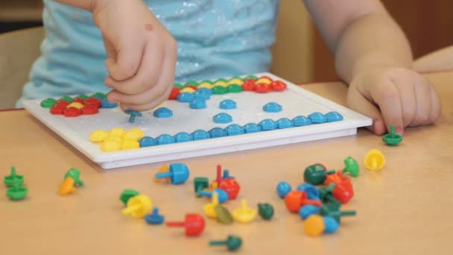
Give the true size of the green plastic peg at (x=335, y=212) along its longest axis. Answer in inches.
0.9

The mosaic puzzle toy at (x=197, y=121): how long (inches)?
10.3

Camera distance of the colorful plastic toy piece at (x=190, y=224) (inches)?
25.5

I need the width of the yellow plastic peg at (x=138, y=206). Answer in inches.
0.5

What's the physical length of the colorful plastic toy piece at (x=190, y=224) (inches)?
0.9

